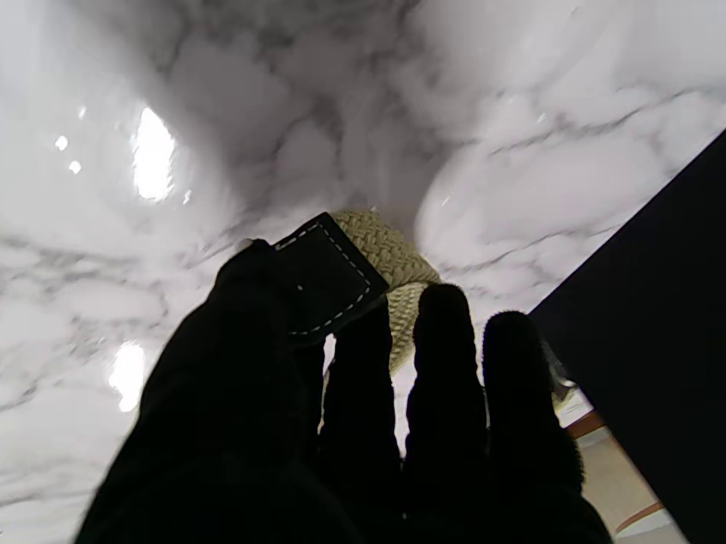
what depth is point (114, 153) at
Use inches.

About 4.6 inches.

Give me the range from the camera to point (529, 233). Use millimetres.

About 208 millimetres.

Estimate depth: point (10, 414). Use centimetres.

About 18.2 centimetres.

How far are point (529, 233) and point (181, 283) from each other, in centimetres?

About 16.3 centimetres.

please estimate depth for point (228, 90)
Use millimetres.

About 116 millimetres.

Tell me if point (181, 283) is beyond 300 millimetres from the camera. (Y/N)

N.

